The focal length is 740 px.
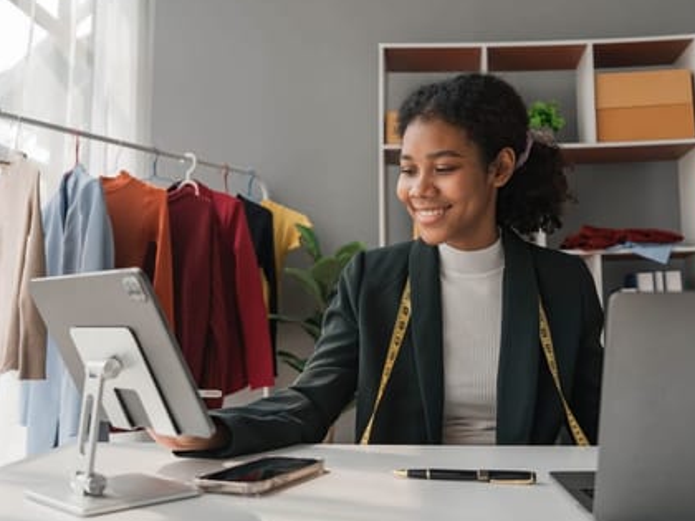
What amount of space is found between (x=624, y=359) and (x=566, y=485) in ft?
0.90

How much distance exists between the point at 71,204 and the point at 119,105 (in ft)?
3.71

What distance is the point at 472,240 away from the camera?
156 cm

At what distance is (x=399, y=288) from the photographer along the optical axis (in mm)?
1519

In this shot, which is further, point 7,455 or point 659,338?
point 7,455

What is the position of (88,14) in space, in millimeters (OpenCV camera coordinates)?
(-1021, -975, 2995)

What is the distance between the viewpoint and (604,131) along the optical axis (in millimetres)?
3038

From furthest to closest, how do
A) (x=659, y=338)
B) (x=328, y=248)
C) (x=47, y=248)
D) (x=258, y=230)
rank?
(x=328, y=248)
(x=258, y=230)
(x=47, y=248)
(x=659, y=338)

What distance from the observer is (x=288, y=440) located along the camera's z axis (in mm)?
1161

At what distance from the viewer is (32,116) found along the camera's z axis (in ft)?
8.42

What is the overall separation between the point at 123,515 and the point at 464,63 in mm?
2896

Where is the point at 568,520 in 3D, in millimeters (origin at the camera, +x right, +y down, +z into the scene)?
(210, 246, 687)

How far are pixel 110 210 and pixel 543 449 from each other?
181cm

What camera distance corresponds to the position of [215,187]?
11.8 feet

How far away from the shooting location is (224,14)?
3.71 meters

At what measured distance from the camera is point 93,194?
91.5 inches

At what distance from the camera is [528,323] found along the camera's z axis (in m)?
1.42

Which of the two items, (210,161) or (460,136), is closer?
(460,136)

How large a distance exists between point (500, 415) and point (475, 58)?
7.35 ft

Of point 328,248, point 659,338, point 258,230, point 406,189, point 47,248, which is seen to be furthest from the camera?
point 328,248

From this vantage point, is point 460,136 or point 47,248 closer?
point 460,136

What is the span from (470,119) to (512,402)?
0.59 m

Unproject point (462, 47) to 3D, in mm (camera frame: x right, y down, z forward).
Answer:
(489, -904, 3111)
